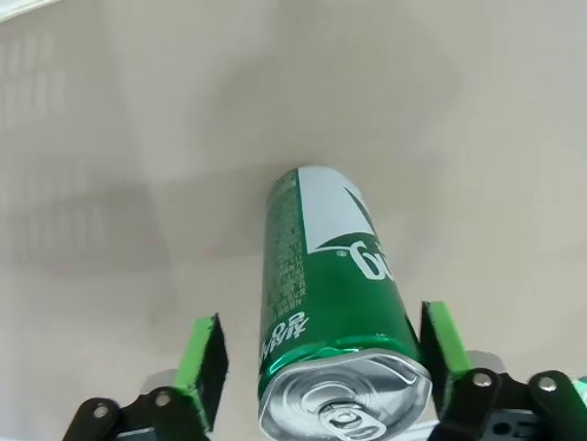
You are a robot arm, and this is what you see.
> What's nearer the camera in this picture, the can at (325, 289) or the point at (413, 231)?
the can at (325, 289)
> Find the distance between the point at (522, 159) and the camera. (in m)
0.226 meters
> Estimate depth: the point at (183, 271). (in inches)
9.7 inches
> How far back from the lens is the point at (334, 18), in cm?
18.8 centimeters
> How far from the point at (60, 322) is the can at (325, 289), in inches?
8.9 inches
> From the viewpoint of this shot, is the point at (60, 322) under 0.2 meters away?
no
